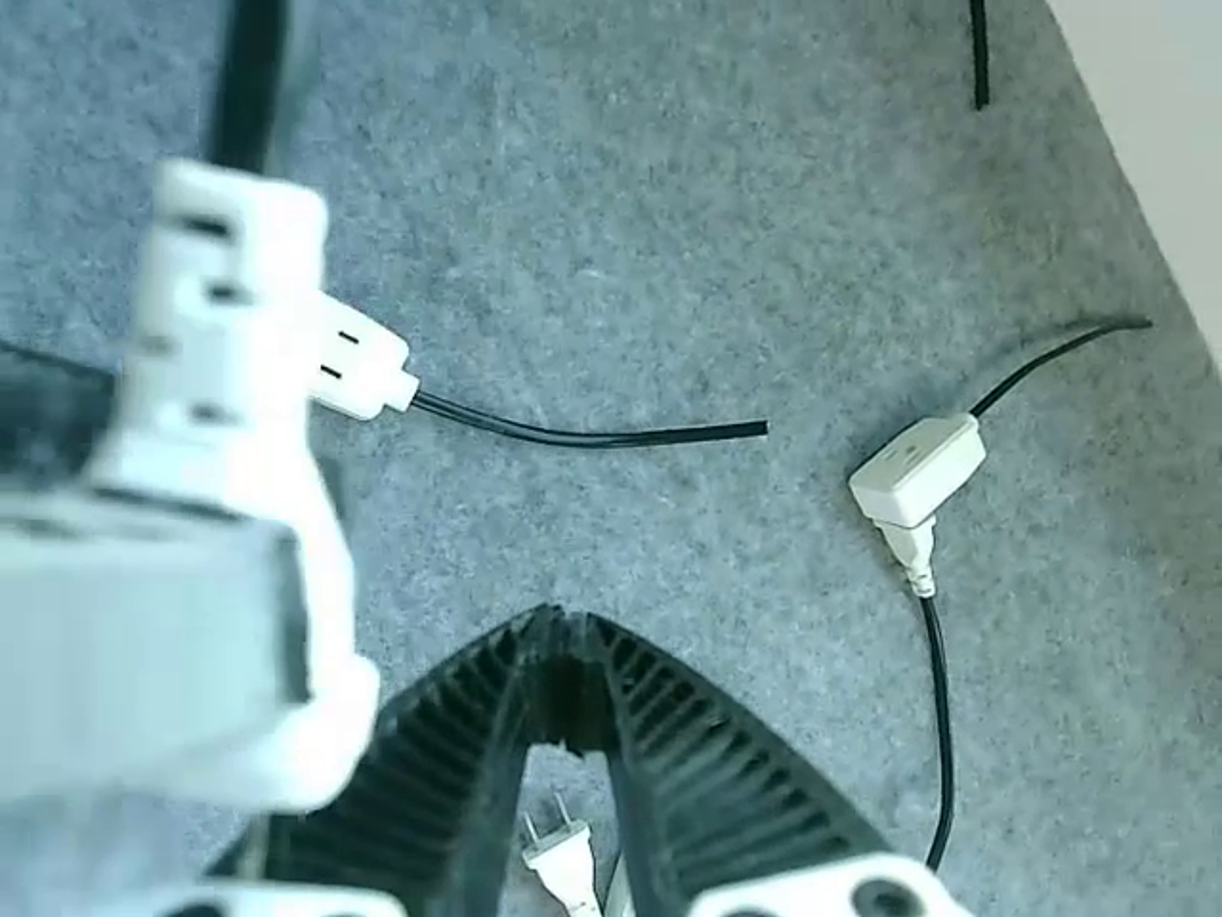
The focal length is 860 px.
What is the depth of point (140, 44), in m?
0.256
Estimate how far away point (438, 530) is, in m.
0.293
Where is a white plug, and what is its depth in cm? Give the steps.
Location: (363, 377)
Edge pixels: (340, 410), (377, 324)
Size in the image = √((377 - 340)² + (410 - 324)²) = 94 px
Real size ≈ 2.9 cm
Depth = focal length × real size / size in the image = 860 × 2.9 / 94 = 26.5 cm
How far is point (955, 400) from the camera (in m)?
0.373
